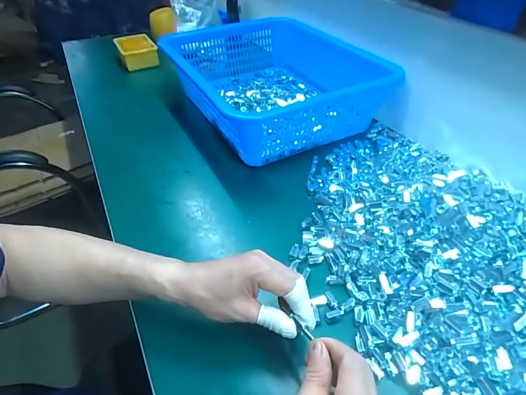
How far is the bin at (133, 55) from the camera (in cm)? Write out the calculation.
Edges: (119, 55), (157, 47)
True size ≈ 11.6 cm
Size in the image = √((157 − 119)² + (55 − 47)²) = 39 px
Focal length ≈ 330 px
Depth = focal length × true size ÷ size in the image = 330 × 11.6 ÷ 39 = 98.2 cm
